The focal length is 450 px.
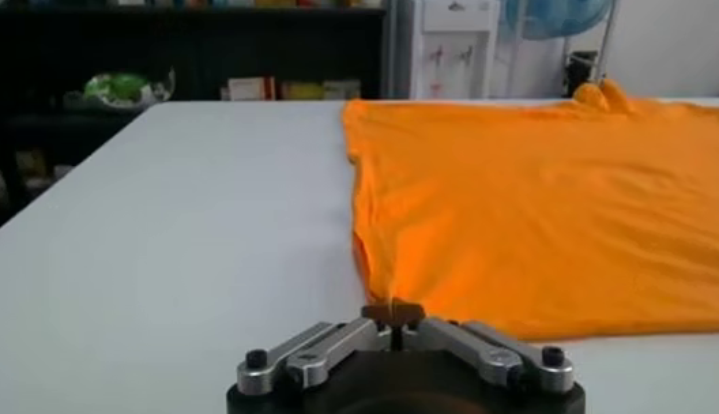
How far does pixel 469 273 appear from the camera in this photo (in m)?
0.29

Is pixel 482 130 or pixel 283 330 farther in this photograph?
pixel 482 130

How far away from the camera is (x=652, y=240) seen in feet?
1.07

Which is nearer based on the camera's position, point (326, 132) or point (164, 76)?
point (326, 132)

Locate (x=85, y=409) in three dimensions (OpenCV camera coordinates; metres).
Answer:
(-0.125, 0.092, 0.205)

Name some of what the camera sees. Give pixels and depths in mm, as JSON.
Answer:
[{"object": "fabric", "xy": [583, 206], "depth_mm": 371}]

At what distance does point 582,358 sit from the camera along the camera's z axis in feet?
0.76

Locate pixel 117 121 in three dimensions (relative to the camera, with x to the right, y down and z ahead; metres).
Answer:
(-0.855, -0.301, 1.590)

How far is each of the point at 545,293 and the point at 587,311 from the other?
2.5cm

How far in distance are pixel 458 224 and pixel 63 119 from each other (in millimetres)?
1718

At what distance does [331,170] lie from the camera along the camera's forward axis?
1.431 ft

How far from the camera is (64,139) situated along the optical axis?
1.90 meters

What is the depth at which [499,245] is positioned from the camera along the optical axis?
320 mm

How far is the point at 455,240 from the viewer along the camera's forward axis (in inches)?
12.82

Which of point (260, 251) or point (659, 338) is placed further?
point (260, 251)

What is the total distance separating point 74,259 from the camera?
307 millimetres

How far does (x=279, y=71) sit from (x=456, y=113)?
1.38 m

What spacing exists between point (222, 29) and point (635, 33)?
1721 millimetres
